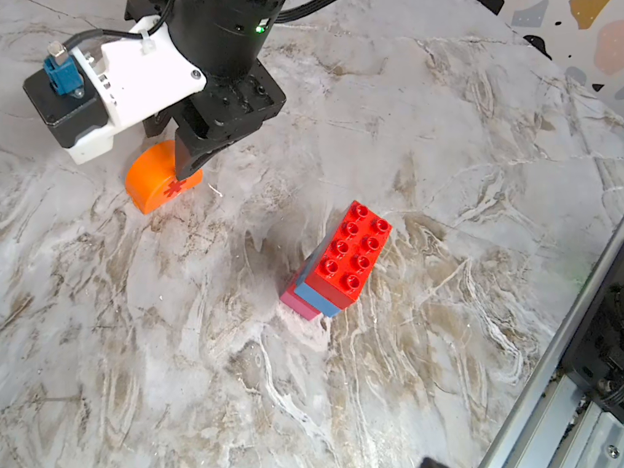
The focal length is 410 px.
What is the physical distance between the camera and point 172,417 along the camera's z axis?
0.937 ft

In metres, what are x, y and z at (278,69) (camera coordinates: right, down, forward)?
(-0.042, -0.169, 0.469)

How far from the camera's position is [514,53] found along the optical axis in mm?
629

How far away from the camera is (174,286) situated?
32.5 centimetres

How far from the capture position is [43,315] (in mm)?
276

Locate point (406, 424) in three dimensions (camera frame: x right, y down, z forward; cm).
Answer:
(7.1, 14.5, 35.7)

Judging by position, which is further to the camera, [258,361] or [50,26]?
[50,26]

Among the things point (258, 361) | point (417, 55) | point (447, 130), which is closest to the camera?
point (258, 361)

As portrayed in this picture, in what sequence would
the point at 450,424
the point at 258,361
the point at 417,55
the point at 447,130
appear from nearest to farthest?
the point at 258,361 → the point at 450,424 → the point at 447,130 → the point at 417,55

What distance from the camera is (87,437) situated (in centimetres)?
25.8

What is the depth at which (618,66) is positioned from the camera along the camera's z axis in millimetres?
670

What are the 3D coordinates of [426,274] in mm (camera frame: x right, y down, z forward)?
(101, 37, 428)

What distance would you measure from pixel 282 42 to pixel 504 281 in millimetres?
332

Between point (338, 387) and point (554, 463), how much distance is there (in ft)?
0.650

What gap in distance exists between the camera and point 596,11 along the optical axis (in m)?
0.653

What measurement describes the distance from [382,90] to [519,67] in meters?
0.215

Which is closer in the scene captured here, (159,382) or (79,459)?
(79,459)

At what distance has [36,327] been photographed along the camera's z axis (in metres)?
0.271

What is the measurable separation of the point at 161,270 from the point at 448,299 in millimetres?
267

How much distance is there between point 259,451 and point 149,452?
0.264ft

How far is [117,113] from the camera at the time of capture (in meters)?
0.207

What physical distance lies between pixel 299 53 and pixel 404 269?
0.256 m

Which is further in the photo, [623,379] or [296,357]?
[623,379]
